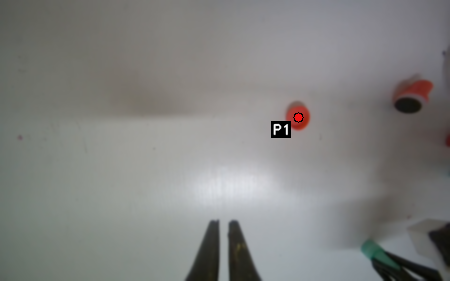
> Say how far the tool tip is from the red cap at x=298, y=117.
0.148 metres
